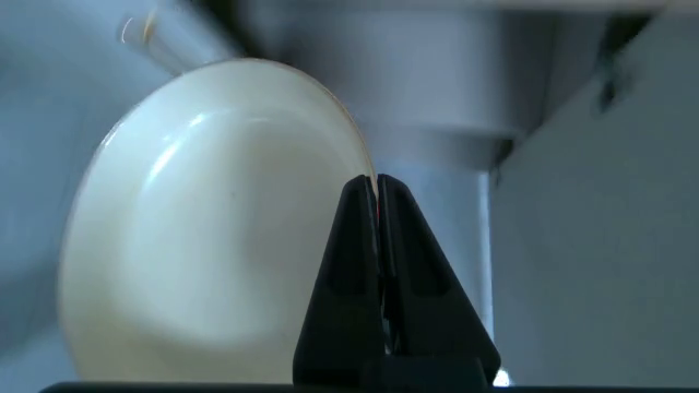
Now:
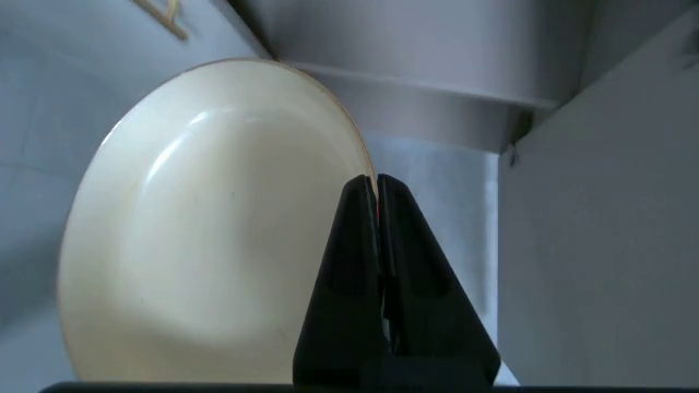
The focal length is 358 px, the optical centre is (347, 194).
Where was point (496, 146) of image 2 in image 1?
[485, 165]
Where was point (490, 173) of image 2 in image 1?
[481, 189]
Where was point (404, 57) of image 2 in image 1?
[395, 95]
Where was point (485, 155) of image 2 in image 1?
[476, 174]
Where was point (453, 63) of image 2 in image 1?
[437, 100]
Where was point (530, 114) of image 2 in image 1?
[510, 139]
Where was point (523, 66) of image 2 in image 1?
[496, 100]
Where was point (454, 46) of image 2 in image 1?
[437, 85]
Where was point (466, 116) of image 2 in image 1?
[456, 139]
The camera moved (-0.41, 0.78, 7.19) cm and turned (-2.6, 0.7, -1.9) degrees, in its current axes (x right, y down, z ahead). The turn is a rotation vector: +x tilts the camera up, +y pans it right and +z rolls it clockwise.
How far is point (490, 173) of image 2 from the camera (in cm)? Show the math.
Match in image 1: (481, 189)
Lens distortion: small
Corrected for the turn = (481, 189) rotated by (2.6, -0.7, 1.9) degrees = (477, 177)
Disparity in x = 477 - 490 = -13 px
Pixels from centre = 477 - 347 = 130 px
Depth = (focal length × move right - pixels from centre × move ahead) / disparity = (358 × (-0.41) - 130 × 7.19) / (-13) = (-146.78 - 934.7) / (-13) = -1081.48 / (-13) = 83.2 cm
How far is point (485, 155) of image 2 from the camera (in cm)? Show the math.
Match in image 1: (476, 174)
Lens distortion: small
Corrected for the turn = (476, 174) rotated by (2.6, -0.7, 1.9) degrees = (472, 162)
Disparity in x = 472 - 485 = -13 px
Pixels from centre = 472 - 347 = 125 px
Depth = (focal length × move right - pixels from centre × move ahead) / disparity = (358 × (-0.41) - 125 × 7.19) / (-13) = (-146.78 - 898.75) / (-13) = -1045.53 / (-13) = 80.4 cm
